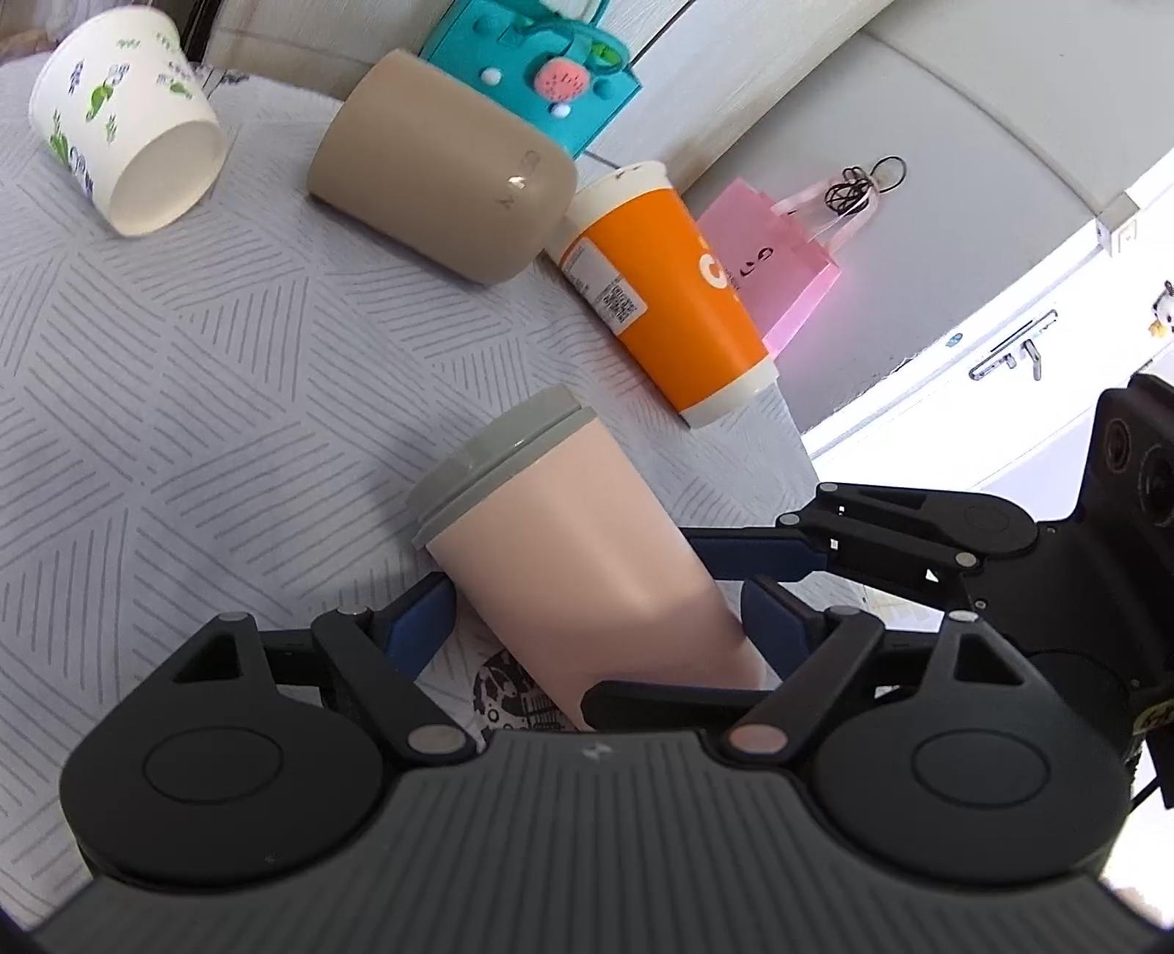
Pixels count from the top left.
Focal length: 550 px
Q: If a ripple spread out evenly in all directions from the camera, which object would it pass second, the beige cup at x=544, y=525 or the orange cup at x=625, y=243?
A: the orange cup
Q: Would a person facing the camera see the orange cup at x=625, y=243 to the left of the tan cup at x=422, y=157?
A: yes
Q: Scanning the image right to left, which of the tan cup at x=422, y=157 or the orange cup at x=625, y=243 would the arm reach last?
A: the tan cup
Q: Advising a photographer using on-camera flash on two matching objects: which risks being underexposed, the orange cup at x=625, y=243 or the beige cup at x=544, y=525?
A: the orange cup
